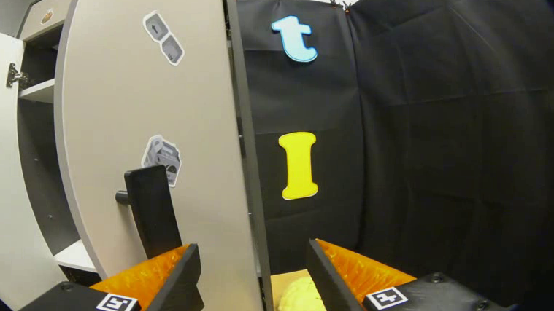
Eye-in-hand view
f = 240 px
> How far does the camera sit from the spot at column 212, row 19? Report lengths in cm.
27.3 centimetres.
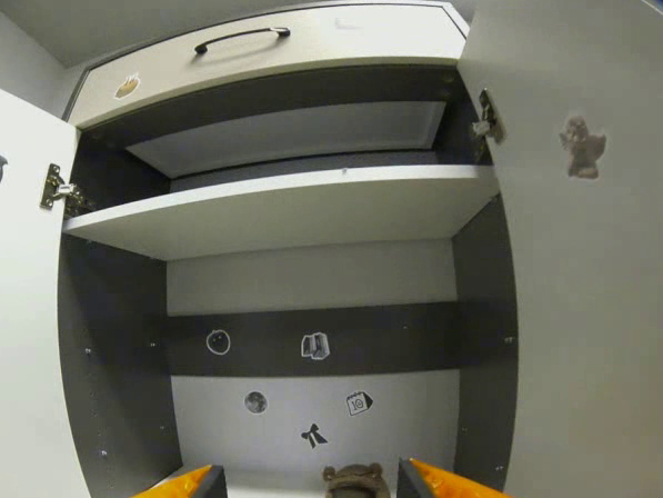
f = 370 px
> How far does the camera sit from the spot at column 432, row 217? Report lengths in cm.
42.8 centimetres.
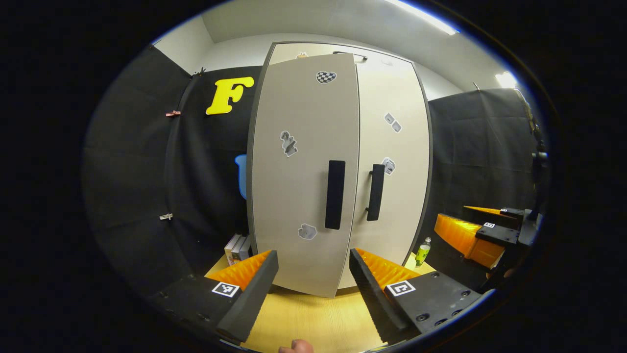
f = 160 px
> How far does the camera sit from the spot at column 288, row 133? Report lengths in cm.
31.6 centimetres.
